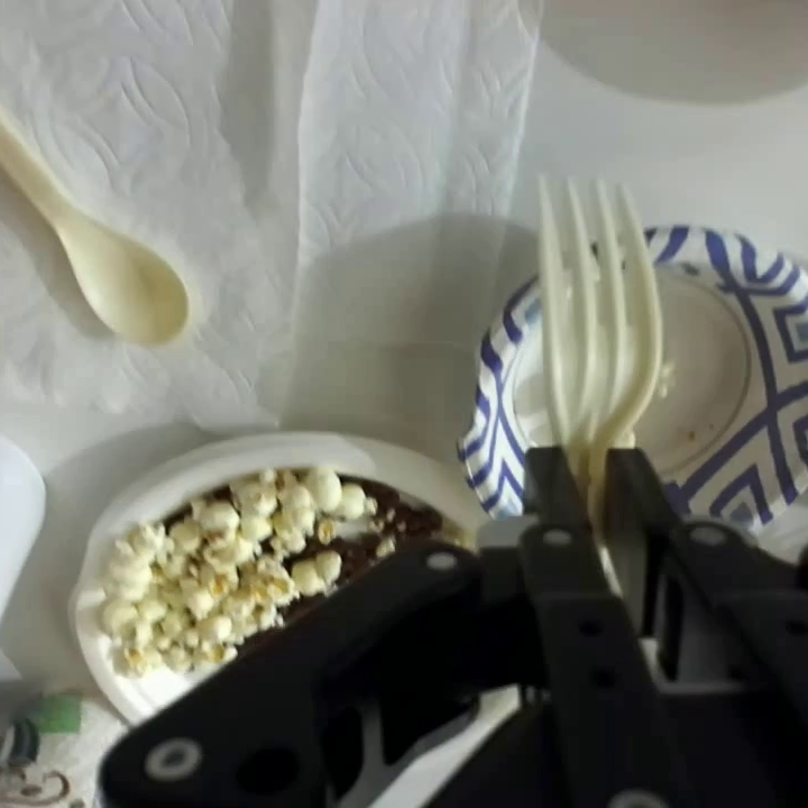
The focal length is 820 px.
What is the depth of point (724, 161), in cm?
30.6
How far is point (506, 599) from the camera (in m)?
0.121
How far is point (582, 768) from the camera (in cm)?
7.4
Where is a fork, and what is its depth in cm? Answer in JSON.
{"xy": [587, 418], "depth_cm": 16.9}
